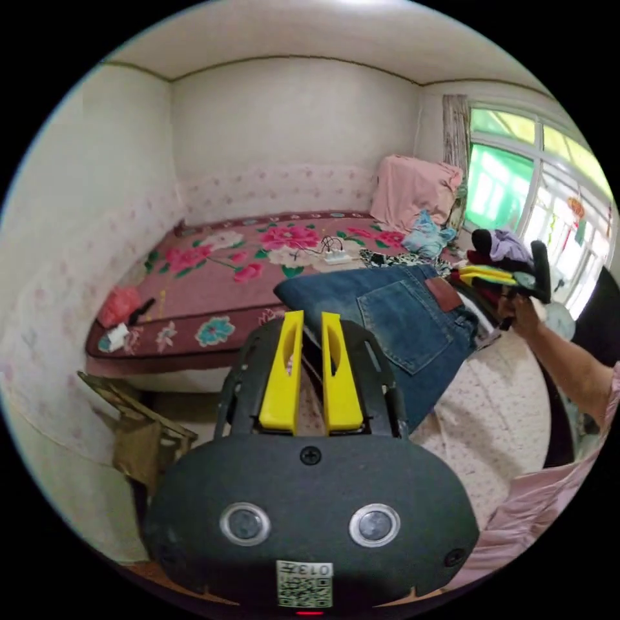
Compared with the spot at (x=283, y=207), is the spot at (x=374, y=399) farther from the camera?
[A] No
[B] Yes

A

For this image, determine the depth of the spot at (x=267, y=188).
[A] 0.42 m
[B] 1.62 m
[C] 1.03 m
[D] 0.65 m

B

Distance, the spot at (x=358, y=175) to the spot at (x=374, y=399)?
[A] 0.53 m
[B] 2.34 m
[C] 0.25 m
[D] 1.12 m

B

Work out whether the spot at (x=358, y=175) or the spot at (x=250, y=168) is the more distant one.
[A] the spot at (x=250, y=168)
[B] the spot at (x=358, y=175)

B

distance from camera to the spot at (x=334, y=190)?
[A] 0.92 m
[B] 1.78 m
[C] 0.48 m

B

